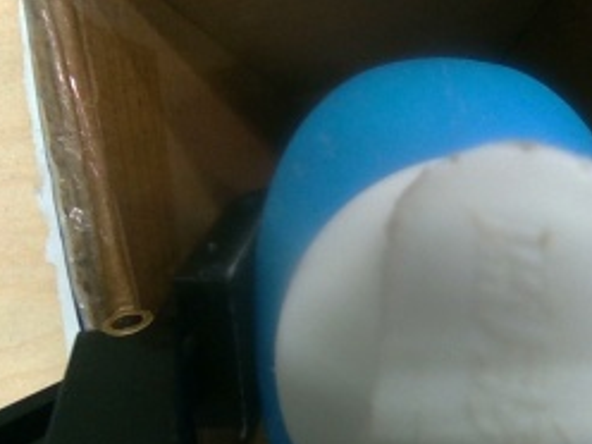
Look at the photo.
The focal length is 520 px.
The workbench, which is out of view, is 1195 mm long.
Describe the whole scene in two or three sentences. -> A rounded blue object with a white face sits close to the camera inside what looks like an open cardboard box. Black parts are visible beside it and at the lower left, and shiny clear tape covers the box's edge. A pale wood-look surface shows outside the box on the left.
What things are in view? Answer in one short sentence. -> There is a rounded blue and white object, a cardboard box with shiny tape, some black parts and a light wood-look surface.
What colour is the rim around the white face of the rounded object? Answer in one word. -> Blue
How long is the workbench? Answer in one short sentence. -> The workbench is 1195 mm long.
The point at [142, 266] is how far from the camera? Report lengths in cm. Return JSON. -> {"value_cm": 7.6}
